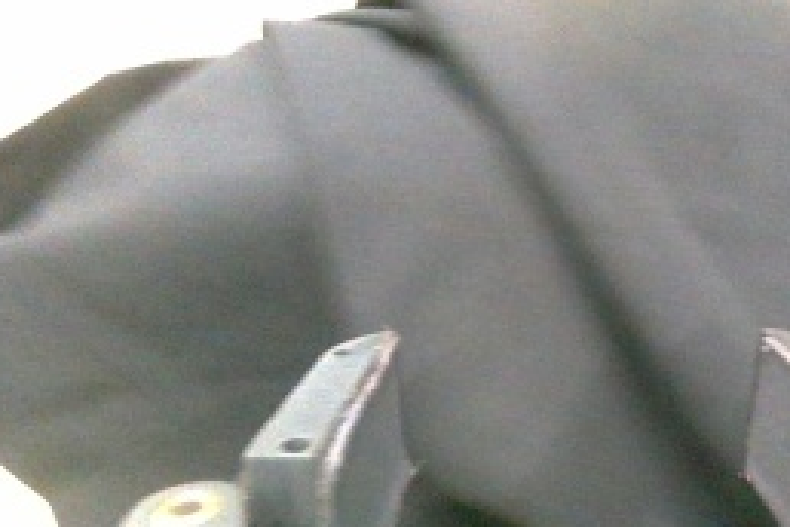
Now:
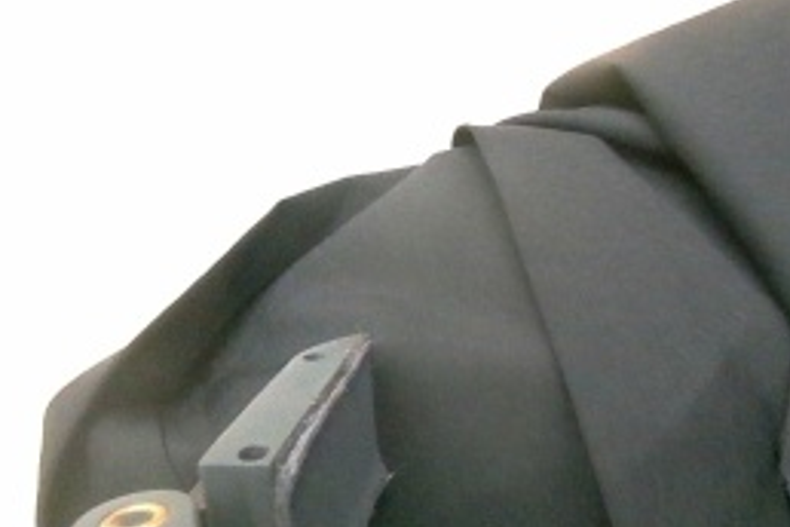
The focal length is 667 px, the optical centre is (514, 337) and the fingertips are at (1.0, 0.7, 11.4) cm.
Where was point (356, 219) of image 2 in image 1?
[168, 99]
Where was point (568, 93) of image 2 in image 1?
out of view
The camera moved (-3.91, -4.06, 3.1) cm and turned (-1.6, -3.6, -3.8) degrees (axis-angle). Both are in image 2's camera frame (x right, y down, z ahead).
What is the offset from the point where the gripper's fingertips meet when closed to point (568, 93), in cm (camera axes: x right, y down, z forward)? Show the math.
In image 1: out of view, so can't triangulate
Estimated depth ≈ 17.0 cm
Right of the camera = (x - centre x) × depth / focal length = (568 - 514) × 17.0 / 667 = 1.4 cm
Down from the camera = (y - centre y) × depth / focal length = (93 - 337) × 17.0 / 667 = -6.2 cm
From the fingertips = (right, down, depth) - fingertips = (1.4, -6.2, 17.0) - (1.0, 0.7, 11.4) = (0.4, -6.9, 5.6) cm
Between the fingers? no
